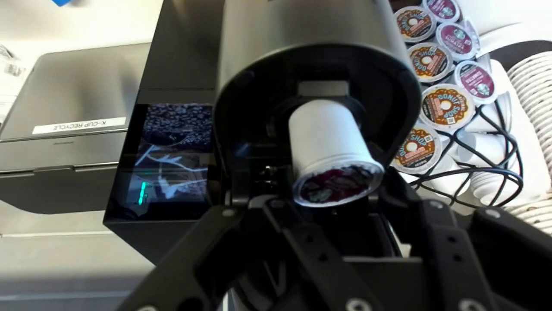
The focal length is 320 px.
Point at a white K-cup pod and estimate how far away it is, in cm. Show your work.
Position in the image: (323, 134)
Endpoints: (332, 101), (340, 204)
Span in the image = sqrt((340 - 332)^2 + (204 - 101)^2) = 103 px
True span ≈ 5.2 cm
Distance from the camera = focal length * true span / span in the image = 320 * 5.2 / 103 = 16.2 cm
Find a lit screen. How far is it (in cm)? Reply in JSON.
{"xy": [172, 138], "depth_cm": 26.0}
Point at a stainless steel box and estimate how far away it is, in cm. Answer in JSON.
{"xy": [86, 95], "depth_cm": 42.8}
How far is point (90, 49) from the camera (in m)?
0.478
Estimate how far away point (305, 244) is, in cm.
9.3
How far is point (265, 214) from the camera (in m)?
0.120
